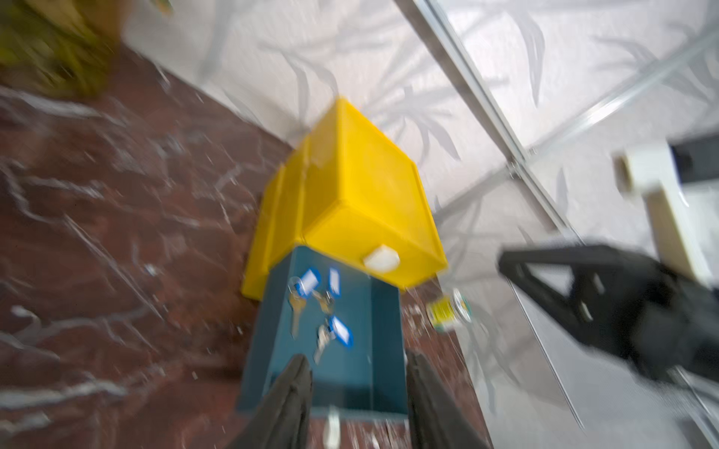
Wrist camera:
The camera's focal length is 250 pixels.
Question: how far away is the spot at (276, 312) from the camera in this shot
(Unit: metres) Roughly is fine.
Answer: Around 0.25 m.

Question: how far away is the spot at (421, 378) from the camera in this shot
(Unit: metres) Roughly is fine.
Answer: Around 0.08 m.

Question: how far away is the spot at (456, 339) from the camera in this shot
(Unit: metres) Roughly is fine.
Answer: Around 0.72 m.

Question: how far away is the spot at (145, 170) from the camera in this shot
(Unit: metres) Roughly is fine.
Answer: Around 0.34 m.

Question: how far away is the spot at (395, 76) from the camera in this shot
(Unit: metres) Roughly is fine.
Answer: Around 0.57 m.

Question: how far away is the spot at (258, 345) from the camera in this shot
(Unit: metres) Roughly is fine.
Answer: Around 0.25 m.

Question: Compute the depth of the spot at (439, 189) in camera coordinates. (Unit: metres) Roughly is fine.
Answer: Around 0.89 m.

